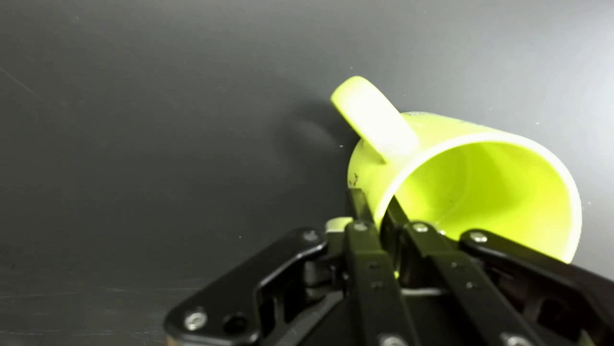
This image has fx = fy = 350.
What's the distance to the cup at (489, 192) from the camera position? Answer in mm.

From the lens, the cup at (489, 192) is about 203 mm away.

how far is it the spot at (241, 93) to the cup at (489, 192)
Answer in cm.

The actual distance between the spot at (241, 93) and the cup at (489, 192) is close to 16.5 cm.

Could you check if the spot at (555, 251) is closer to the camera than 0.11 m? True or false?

False.

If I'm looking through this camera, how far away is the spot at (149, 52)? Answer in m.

Measured from the camera, the spot at (149, 52) is 0.231 m away.

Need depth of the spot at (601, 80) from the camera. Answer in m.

The spot at (601, 80) sits 0.229 m from the camera.

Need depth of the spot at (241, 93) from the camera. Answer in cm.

Seen from the camera, the spot at (241, 93) lies at a depth of 23.4 cm.

